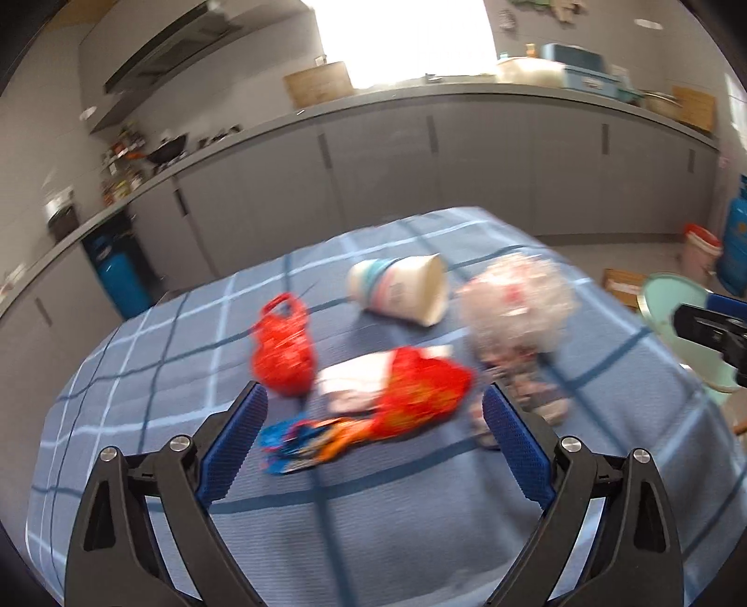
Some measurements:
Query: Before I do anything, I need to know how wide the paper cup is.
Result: 6 centimetres
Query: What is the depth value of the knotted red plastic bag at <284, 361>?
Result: 22 centimetres
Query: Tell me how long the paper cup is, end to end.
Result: 10 centimetres
